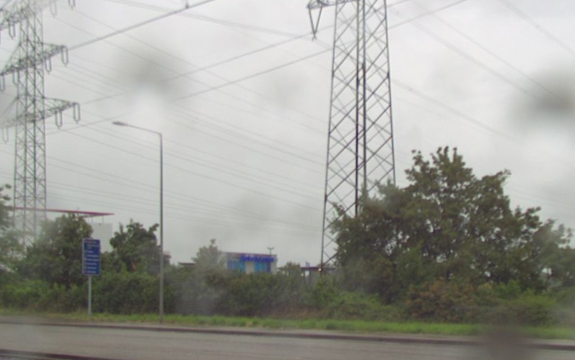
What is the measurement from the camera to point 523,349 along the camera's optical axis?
1896 centimetres

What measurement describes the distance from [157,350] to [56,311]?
2265 cm

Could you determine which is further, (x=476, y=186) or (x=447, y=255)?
(x=447, y=255)

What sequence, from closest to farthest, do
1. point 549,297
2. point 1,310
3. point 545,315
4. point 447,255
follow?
point 545,315
point 549,297
point 447,255
point 1,310

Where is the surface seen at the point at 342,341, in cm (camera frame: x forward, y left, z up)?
(2251, -172, -488)

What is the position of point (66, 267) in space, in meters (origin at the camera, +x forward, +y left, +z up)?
(39.95, 12.17, -4.66)

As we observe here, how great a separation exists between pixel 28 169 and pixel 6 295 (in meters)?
30.2

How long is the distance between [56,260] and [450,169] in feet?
70.8

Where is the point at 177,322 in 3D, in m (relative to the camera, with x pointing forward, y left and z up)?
(32.51, 4.97, -6.20)

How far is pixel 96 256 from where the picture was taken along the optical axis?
37806 mm

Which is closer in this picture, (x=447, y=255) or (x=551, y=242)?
(x=551, y=242)

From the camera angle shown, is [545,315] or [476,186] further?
[476,186]

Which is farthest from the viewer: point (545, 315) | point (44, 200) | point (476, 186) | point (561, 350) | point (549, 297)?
point (44, 200)

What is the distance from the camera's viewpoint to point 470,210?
36.1m

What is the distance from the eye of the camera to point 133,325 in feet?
110

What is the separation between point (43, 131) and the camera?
7395 cm

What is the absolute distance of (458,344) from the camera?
20.1 m

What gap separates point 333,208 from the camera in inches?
1458

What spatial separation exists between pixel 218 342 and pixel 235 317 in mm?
11936

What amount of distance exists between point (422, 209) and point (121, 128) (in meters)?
14.8

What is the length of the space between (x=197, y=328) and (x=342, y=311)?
653 centimetres

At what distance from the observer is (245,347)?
2037 cm

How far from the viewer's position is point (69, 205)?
3755 cm
